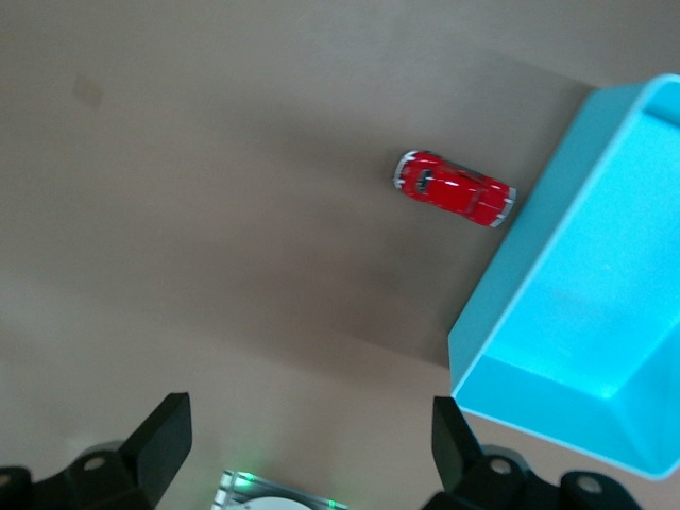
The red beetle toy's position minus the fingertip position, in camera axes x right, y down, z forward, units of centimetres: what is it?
[11.5, -12.3, 21.5]
